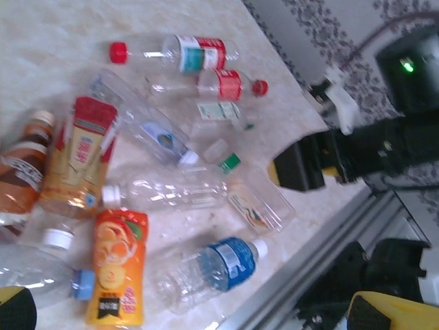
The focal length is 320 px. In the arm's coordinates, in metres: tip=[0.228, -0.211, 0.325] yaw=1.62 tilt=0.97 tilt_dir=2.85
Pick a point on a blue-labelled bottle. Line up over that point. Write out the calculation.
Blue-labelled bottle: at (218, 267)
Going straight down, the gripper lands at: (63, 326)
Offset right in the image ≈ 0.167 m
Offset up in the image ≈ 0.071 m
Image right, in the arm's axes = (cos(yaw), sin(yaw)) = (cos(1.62), sin(1.62)) = (-0.049, 0.999)
Image up, in the arm's axes = (-sin(yaw), cos(yaw)) = (-0.999, -0.049)
Move = offset right * image right + offset up * image up = 0.167 * (-0.049, 0.999) + 0.071 * (-0.999, -0.049) = (-0.079, 0.163) m
Goal = tip + move = (0.228, -0.211) + (-0.079, 0.163) = (0.149, -0.048) m
Length of the move = sqrt((-0.079)^2 + 0.163^2) = 0.181 m
Lined up already (within 0.02 m)? 0.181 >= 0.02, so no
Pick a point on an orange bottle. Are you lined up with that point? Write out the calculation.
Orange bottle: at (115, 267)
Going straight down, the gripper lands at: (63, 326)
Offset right in the image ≈ 0.036 m
Offset up in the image ≈ 0.057 m
Image right, in the arm's axes = (cos(yaw), sin(yaw)) = (cos(1.62), sin(1.62)) = (-0.049, 0.999)
Image up, in the arm's axes = (-sin(yaw), cos(yaw)) = (-0.999, -0.049)
Move = offset right * image right + offset up * image up = 0.036 * (-0.049, 0.999) + 0.057 * (-0.999, -0.049) = (-0.059, 0.033) m
Goal = tip + move = (0.228, -0.211) + (-0.059, 0.033) = (0.169, -0.178) m
Length of the move = sqrt((-0.059)^2 + 0.033^2) = 0.068 m
Lined up (within 0.02 m)? 0.068 >= 0.02, so no
